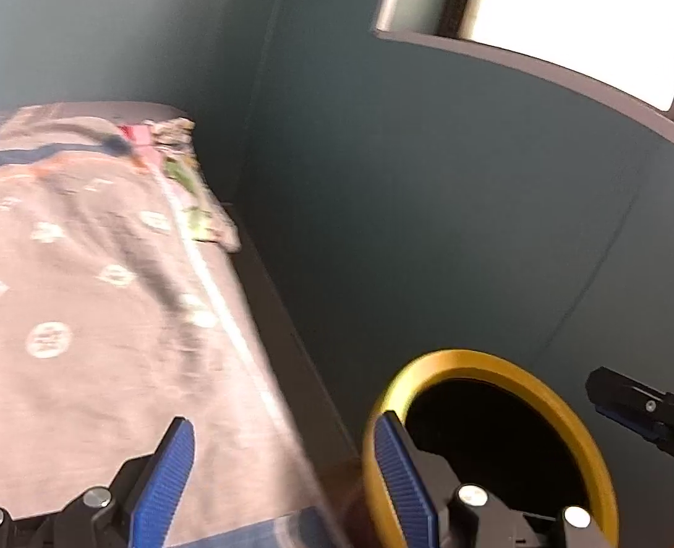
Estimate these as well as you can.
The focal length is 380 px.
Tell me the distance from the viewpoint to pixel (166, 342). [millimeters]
roughly 330mm

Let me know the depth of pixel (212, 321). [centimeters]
roughly 36.2cm

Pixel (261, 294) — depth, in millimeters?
roughly 1242mm

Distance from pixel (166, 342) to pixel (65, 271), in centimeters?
roughly 17.1cm

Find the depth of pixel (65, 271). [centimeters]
roughly 36.0cm

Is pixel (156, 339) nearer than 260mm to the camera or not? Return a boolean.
false

